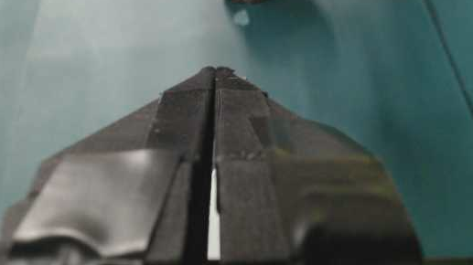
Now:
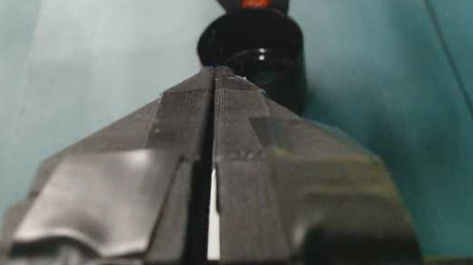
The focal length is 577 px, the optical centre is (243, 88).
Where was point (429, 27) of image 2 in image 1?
[429, 28]
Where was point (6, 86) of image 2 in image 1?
[5, 85]
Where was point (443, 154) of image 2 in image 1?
[443, 155]
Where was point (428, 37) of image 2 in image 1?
[428, 38]
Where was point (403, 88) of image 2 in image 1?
[403, 88]
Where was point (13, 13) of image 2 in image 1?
[12, 12]
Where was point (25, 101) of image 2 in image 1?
[24, 101]
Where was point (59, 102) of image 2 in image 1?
[58, 102]
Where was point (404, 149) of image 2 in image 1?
[404, 150]
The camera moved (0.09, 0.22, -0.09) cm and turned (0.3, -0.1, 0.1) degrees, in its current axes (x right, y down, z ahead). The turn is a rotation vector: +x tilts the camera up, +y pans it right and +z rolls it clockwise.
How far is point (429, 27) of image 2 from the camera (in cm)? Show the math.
In image 1: (429, 28)
Lens distortion: small
Without the rotation = (429, 28) rotated by (-0.3, 0.1, -0.1) degrees = (430, 31)
Shift in y = 31 − 27 = 4 px, too small to triangulate
Depth ≈ 45.9 cm
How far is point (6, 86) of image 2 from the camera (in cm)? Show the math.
In image 1: (5, 85)
Lens distortion: small
Without the rotation = (5, 85) rotated by (-0.3, 0.1, -0.1) degrees = (6, 88)
Shift in y = 88 − 86 = 2 px, too small to triangulate
Depth ≈ 48.1 cm
